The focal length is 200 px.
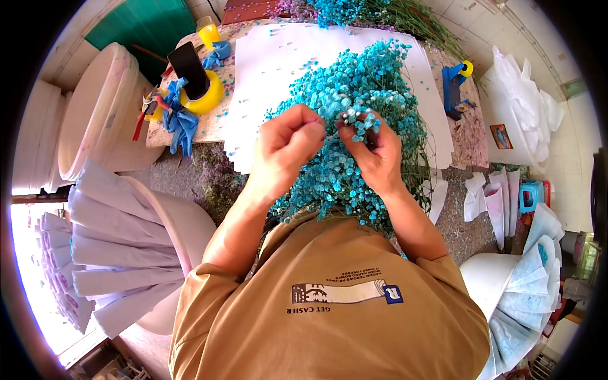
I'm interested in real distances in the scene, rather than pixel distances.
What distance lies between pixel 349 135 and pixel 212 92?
40.6cm

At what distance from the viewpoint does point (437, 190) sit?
3.611ft

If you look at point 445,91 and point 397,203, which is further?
point 445,91

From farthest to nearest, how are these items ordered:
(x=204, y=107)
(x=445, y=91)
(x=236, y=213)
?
(x=445, y=91) > (x=204, y=107) > (x=236, y=213)

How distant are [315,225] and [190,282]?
25.0cm

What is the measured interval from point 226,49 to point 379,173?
1.958 feet

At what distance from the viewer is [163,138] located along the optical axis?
0.46 meters

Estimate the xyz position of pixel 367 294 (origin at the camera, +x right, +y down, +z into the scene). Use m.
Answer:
(0.069, 0.118, 0.210)

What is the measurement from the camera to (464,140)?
1.618 feet

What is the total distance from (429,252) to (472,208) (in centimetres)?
131.5

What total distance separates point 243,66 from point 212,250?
0.49 meters

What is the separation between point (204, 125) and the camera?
0.46m

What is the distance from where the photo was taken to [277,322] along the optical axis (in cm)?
17.8

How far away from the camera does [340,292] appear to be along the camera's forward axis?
21.6cm

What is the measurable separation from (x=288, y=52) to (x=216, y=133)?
311 mm

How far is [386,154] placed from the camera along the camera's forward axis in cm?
23.7

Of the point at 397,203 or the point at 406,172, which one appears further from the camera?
the point at 406,172

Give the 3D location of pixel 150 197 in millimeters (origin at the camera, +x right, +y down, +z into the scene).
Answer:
(-535, -1, 487)

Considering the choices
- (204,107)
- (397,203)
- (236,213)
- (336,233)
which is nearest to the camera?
(236,213)

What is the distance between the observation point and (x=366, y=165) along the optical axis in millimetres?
243

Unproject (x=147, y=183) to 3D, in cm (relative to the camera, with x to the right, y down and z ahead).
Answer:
(-122.7, -10.6, 107.9)

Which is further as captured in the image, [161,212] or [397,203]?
[161,212]

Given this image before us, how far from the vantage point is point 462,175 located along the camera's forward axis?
1.18 meters
